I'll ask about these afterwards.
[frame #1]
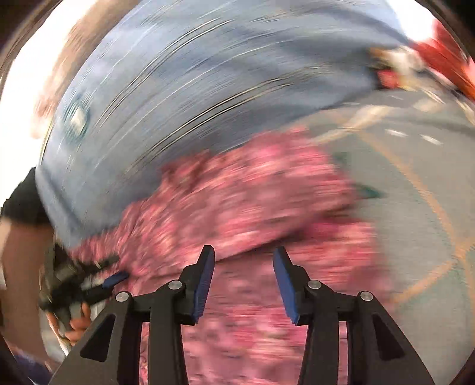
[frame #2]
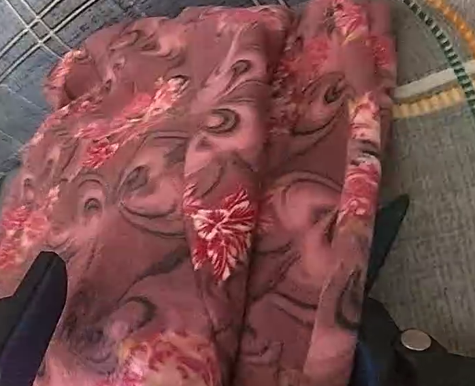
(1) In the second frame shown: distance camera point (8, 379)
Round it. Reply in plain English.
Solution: Approximately 0.07 m.
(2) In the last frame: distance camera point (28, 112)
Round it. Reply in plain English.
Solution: Somewhere near 0.31 m.
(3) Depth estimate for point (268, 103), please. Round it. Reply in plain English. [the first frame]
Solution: 0.28 m, roughly.
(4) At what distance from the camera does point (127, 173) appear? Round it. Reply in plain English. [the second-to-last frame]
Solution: Close to 0.37 m.
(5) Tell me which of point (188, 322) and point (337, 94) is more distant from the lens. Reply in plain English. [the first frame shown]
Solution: point (337, 94)
